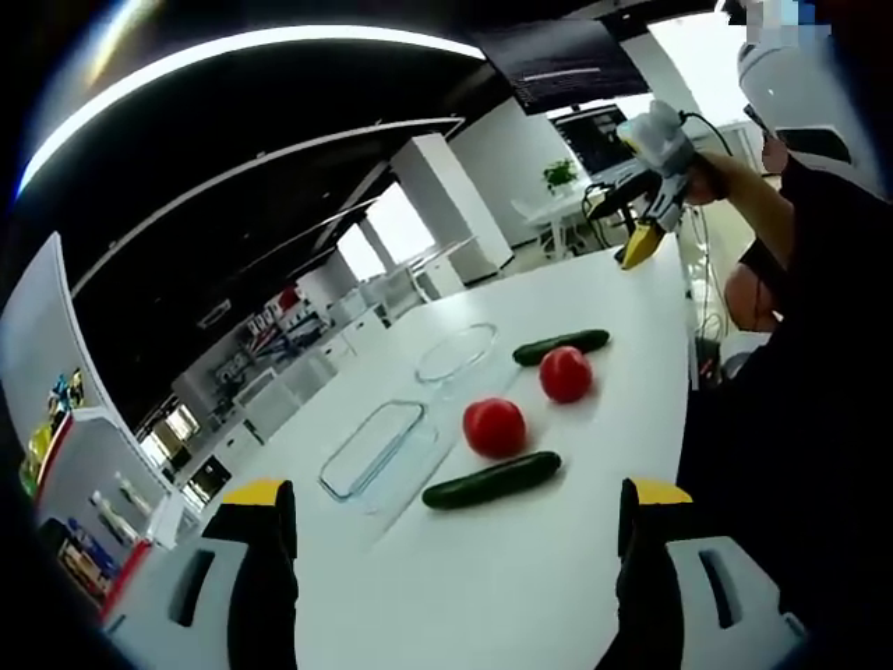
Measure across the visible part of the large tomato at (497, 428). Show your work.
Physical size ≈ 7.0 cm
Edges: (463, 428), (525, 428)
Apparent size = 525 − 463 = 62 px
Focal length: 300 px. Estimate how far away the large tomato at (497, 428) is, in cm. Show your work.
Depth = focal length × physical size ÷ apparent size = 300 × 7.0 ÷ 62 = 33.9 cm
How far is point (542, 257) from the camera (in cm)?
369.0
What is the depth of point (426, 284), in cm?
319.2
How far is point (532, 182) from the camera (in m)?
4.143
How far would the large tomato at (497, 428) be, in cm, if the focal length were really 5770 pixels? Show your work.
Depth = focal length × physical size ÷ apparent size = 5770 × 7.0 ÷ 62 = 651.5 cm
